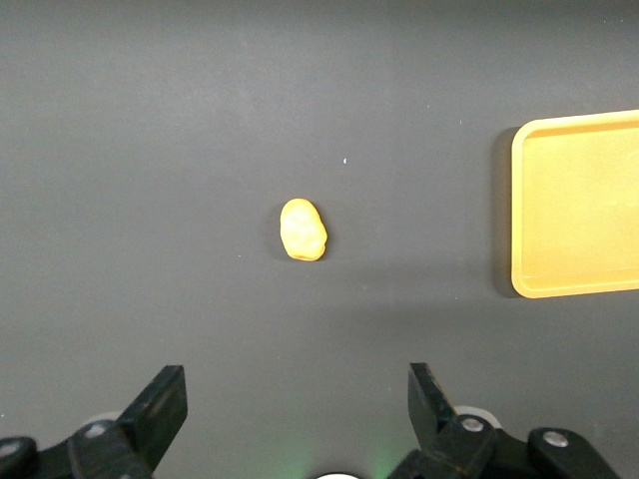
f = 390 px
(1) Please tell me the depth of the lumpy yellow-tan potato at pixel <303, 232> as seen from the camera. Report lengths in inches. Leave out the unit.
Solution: 22.0
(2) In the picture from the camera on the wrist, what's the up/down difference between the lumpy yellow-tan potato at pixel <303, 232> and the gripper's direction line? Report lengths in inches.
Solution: up: 1.7
